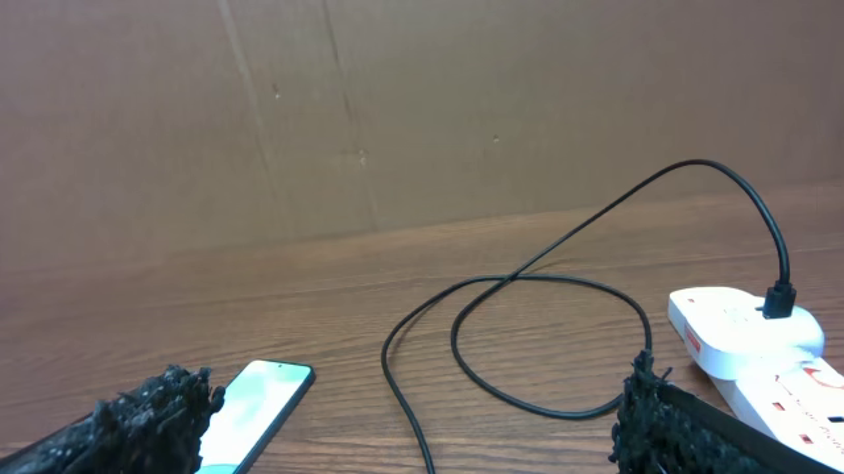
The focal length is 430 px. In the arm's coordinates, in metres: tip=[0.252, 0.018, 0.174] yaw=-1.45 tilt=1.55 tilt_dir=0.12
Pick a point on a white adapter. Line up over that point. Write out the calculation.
White adapter: pixel (757, 353)
Spot straight below the gripper: below the image
Offset right in the image: about 0.186 m
Offset up in the image: about 0.133 m
Image right, in the arm's axes = (cos(yaw), sin(yaw)) = (cos(-1.45), sin(-1.45)) = (0.121, -0.993)
Image up, in the arm's axes = (-sin(yaw), cos(yaw)) = (0.993, 0.121)
Move = offset right * image right + offset up * image up = 0.186 * (0.121, -0.993) + 0.133 * (0.993, 0.121) = (0.155, -0.169) m
New position = tip + move = (0.252, 0.018) + (0.155, -0.169) = (0.407, -0.151) m
Distance to move = sqrt(0.155^2 + (-0.169)^2) = 0.229 m
Lined up before the move (within 0.02 m)? 0.229 >= 0.02, so no
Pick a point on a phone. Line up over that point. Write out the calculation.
Phone: pixel (265, 393)
Spot straight below the gripper: below the image
Offset right in the image: about -0.168 m
Offset up in the image: about 0.202 m
Image right, in the arm's axes = (cos(yaw), sin(yaw)) = (cos(-1.45), sin(-1.45)) = (0.121, -0.993)
Image up, in the arm's axes = (-sin(yaw), cos(yaw)) = (0.993, 0.121)
Move = offset right * image right + offset up * image up = -0.168 * (0.121, -0.993) + 0.202 * (0.993, 0.121) = (0.180, 0.191) m
New position = tip + move = (0.252, 0.018) + (0.180, 0.191) = (0.432, 0.209) m
Distance to move = sqrt(0.180^2 + 0.191^2) = 0.262 m
Lined up before the move (within 0.02 m)? 0.262 >= 0.02, so no
